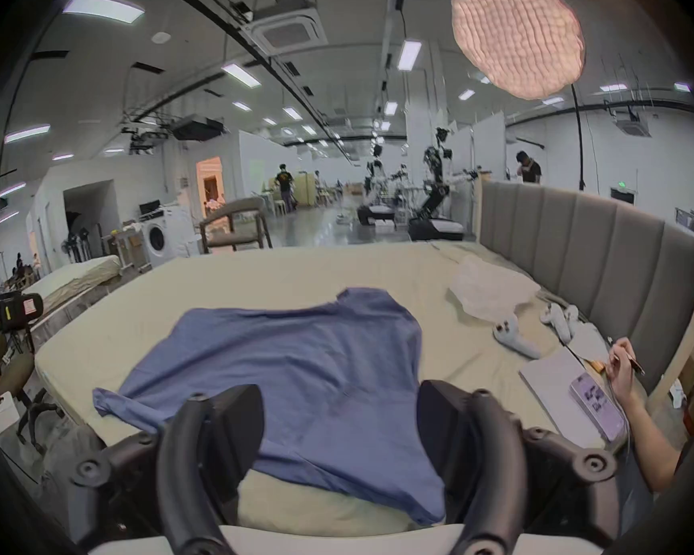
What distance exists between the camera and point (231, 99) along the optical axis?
5.573 m

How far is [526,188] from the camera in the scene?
0.681m

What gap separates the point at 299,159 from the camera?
24.704 ft

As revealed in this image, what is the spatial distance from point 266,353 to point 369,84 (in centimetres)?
904.6

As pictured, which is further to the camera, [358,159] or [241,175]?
[358,159]

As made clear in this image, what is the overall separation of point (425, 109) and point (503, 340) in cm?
672.4

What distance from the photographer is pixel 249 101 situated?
18.965 feet

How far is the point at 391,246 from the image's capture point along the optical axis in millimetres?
1142

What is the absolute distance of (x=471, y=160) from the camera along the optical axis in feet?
9.700

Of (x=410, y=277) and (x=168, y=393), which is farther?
(x=410, y=277)

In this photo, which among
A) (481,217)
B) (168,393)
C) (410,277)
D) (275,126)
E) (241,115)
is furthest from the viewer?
(275,126)

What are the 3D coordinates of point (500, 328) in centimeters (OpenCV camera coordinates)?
(35.4, 11.5, 44.0)

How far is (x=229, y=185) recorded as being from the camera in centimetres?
666.4

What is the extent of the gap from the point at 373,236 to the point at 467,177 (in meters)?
1.698

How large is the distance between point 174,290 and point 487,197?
153.6 cm

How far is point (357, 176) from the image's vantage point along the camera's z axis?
24.535ft

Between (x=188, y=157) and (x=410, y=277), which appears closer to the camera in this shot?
(x=410, y=277)

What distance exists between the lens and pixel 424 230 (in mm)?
2621

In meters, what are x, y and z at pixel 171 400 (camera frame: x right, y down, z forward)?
(-0.326, 0.226, 0.298)

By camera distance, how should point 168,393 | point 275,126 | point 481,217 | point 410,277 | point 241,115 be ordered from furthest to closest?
point 275,126, point 241,115, point 481,217, point 410,277, point 168,393

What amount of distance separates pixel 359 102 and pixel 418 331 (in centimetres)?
913.5

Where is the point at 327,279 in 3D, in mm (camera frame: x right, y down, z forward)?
(-67, 8, 792)

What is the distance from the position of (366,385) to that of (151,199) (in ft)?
29.484
